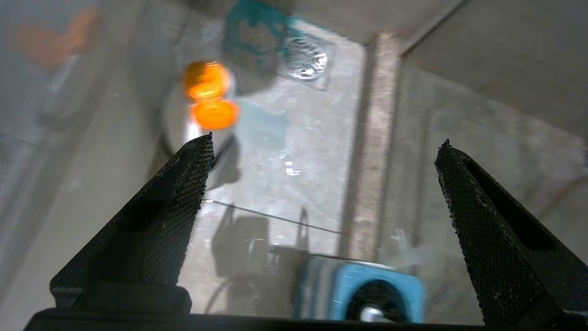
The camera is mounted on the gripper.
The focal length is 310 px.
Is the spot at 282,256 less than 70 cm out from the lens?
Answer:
Yes
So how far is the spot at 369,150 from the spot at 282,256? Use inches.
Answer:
Approximately 8.6 in.
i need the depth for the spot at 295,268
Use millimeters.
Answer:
470 mm.
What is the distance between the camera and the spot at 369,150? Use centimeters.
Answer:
Its depth is about 49.9 cm.
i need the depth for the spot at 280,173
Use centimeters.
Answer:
I'd say 49.7 cm.
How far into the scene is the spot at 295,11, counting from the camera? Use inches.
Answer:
About 22.0 in from the camera.
